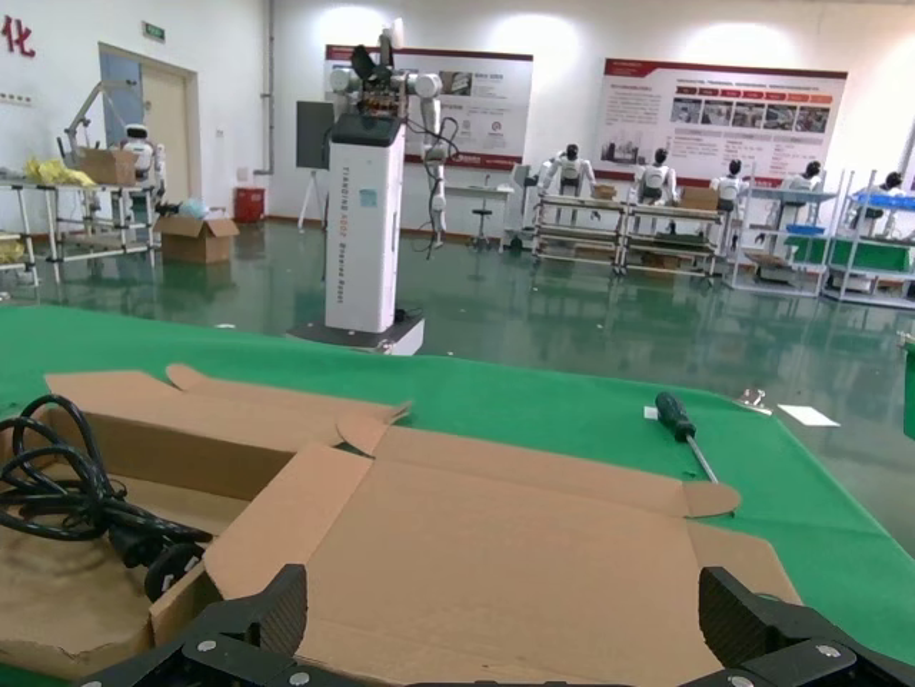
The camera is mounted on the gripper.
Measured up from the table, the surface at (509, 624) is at 4.6 centimeters.
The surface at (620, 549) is 4.9 centimeters above the table.
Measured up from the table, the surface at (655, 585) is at 4.7 centimeters.
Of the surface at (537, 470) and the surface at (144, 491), the surface at (537, 470) is higher.
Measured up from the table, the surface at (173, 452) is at 2.7 centimeters.
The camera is 27.0 centimeters above the table.
